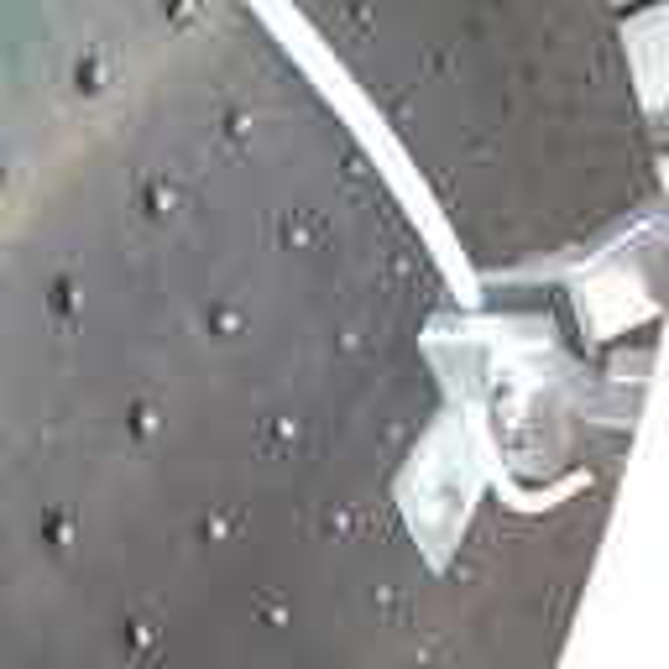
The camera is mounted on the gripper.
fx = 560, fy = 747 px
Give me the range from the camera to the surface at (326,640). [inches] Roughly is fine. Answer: 6 inches
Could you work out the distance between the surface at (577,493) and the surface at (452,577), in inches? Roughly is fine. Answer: 3 inches
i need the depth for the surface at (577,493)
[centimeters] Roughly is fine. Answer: 23 centimeters
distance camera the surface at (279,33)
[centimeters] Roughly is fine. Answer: 14 centimeters
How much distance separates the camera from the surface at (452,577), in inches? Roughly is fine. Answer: 7 inches
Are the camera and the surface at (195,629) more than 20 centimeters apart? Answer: no
